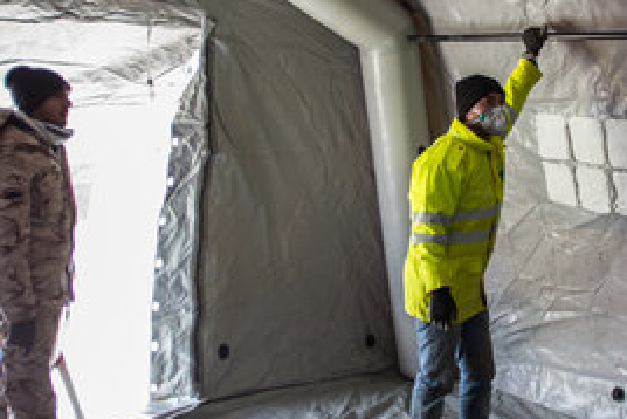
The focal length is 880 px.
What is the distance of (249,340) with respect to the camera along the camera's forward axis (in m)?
3.66

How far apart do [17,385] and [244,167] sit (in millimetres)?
1308

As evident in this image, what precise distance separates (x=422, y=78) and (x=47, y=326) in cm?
175

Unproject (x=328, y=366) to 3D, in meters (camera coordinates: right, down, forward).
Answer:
(0.07, 0.66, 3.79)

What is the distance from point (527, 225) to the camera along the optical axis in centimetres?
332

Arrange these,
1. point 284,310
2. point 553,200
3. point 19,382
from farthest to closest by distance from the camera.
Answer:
point 284,310, point 553,200, point 19,382

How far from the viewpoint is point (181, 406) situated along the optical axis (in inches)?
140

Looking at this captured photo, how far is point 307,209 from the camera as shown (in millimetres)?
3716

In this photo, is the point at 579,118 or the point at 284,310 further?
the point at 284,310

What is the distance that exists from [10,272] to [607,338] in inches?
77.7

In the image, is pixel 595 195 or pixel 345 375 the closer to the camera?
pixel 595 195

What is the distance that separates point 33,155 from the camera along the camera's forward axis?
256cm

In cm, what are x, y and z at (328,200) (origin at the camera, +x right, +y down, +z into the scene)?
(7, -4, 374)

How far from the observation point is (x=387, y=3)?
11.1ft

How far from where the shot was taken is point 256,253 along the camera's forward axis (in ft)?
11.9

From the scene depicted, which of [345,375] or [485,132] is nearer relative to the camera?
[485,132]

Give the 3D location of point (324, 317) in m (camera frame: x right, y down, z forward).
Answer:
(0.05, 0.45, 3.78)

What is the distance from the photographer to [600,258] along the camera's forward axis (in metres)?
3.05

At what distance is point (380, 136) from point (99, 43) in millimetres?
1180

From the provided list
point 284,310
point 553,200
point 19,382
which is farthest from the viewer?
point 284,310

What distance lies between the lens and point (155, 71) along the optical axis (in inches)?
150

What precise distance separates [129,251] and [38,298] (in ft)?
5.41

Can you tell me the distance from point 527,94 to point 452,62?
1.94 feet
